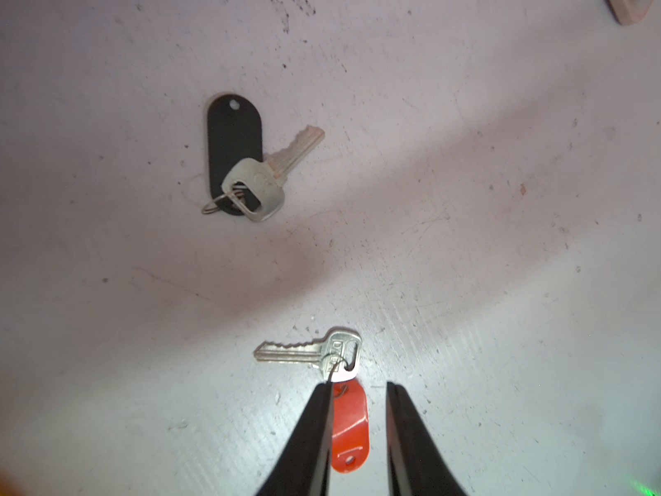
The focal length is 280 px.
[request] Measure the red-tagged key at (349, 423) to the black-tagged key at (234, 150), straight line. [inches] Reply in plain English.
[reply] The vector from the red-tagged key at (349, 423) to the black-tagged key at (234, 150) has a length of 6in.
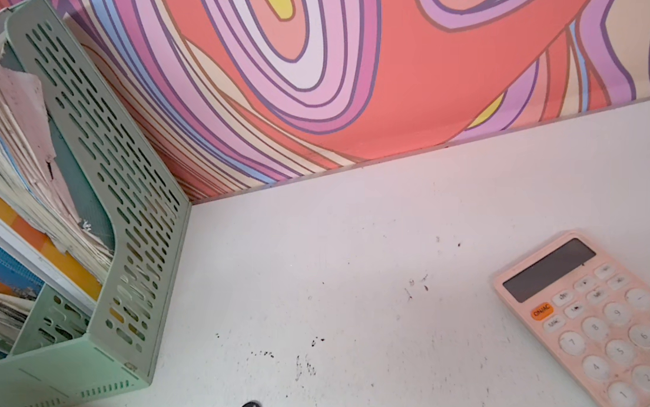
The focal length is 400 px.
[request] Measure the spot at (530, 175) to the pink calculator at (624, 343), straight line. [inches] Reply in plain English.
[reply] The vector from the spot at (530, 175) to the pink calculator at (624, 343) has a length of 7in.
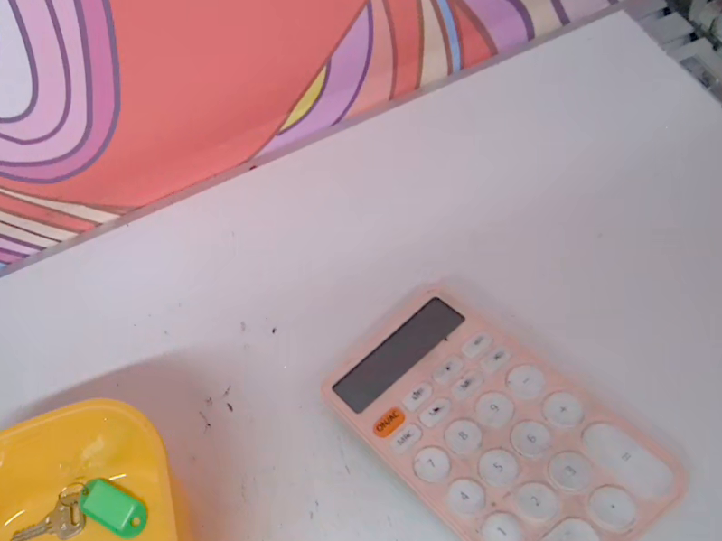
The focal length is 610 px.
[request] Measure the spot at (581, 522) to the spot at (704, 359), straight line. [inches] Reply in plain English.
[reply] The vector from the spot at (581, 522) to the spot at (704, 359) has a length of 4in.
